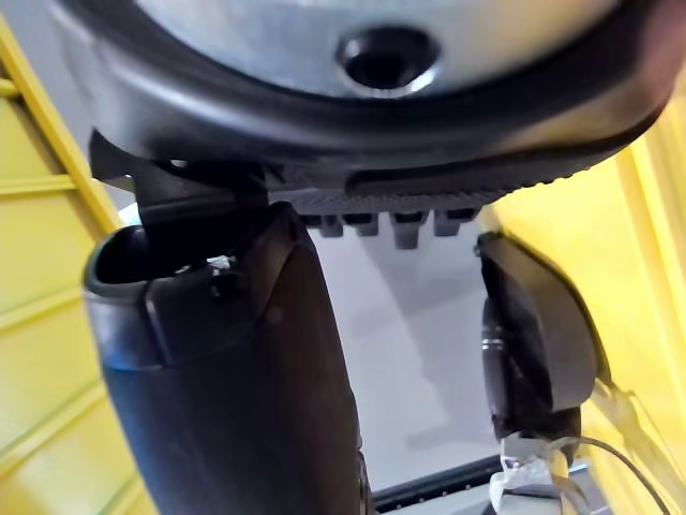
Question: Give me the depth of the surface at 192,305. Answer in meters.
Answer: 0.052 m

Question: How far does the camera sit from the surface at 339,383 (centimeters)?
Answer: 8.1 cm

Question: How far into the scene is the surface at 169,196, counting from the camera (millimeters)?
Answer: 62 mm

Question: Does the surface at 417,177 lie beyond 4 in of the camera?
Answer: nope

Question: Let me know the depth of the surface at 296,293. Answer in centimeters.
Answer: 6.6 cm

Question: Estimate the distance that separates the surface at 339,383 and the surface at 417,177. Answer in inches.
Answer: 2.1 in

